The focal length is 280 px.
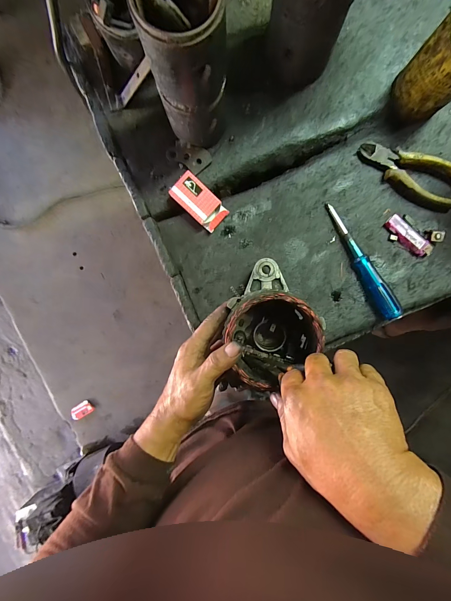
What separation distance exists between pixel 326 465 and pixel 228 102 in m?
0.463

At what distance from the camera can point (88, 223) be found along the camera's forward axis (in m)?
1.264

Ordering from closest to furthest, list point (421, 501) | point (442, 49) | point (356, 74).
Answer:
point (421, 501), point (442, 49), point (356, 74)

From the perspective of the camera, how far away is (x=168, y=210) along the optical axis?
42.2 cm

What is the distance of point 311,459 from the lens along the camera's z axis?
0.204m

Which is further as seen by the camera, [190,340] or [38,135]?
[38,135]

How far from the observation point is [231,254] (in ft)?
1.399

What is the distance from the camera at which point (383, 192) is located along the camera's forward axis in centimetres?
41.3

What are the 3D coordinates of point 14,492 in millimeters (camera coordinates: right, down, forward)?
(-1368, 1253, 1894)

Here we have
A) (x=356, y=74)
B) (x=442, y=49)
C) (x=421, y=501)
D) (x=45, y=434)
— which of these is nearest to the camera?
(x=421, y=501)

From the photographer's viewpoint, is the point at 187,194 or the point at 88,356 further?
the point at 88,356

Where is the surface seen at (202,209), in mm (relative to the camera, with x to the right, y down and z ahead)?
(-31, -127, 399)

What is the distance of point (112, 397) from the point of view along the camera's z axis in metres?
1.297

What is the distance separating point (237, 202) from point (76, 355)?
1.179m

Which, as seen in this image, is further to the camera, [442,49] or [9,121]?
[9,121]

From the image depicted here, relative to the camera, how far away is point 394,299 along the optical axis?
0.394m

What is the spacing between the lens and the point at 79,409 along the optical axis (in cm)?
129.1

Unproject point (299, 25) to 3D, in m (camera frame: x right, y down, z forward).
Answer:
(0.084, -0.307, 0.315)

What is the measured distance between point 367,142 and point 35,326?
57.09 inches

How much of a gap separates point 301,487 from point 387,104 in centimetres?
49.9

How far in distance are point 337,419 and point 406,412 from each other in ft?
4.673

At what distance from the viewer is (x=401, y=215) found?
41.3 cm

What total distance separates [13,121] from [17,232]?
0.476 meters
